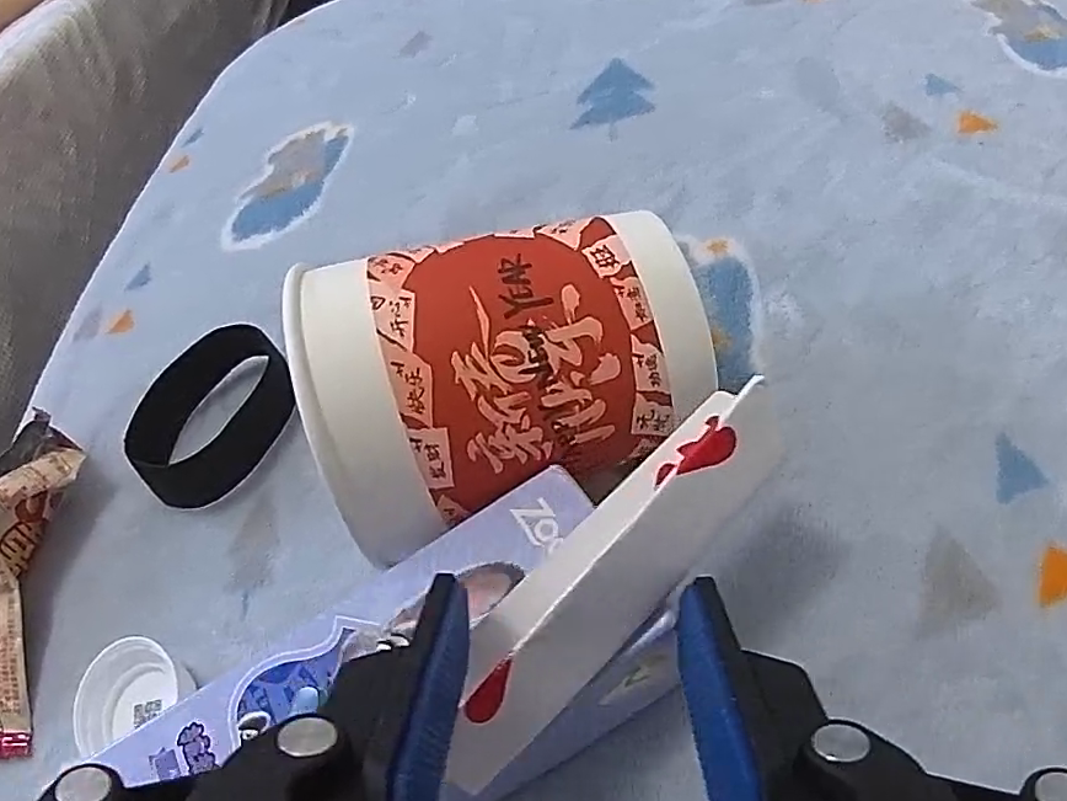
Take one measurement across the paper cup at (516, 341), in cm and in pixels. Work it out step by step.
True span ≈ 8.1 cm
Endpoints: (307, 431), (688, 269)
Span in pixels = √((688 − 307)² + (431 − 269)²) = 414 px
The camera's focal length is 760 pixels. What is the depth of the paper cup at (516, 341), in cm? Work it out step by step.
Distance = focal length × true span / span in pixels = 760 × 8.1 / 414 = 14.9 cm
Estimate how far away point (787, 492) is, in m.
0.17
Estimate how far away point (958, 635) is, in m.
0.14
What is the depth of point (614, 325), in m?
0.15
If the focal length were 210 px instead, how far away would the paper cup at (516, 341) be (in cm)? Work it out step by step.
Distance = focal length × true span / span in pixels = 210 × 8.1 / 414 = 4.1 cm
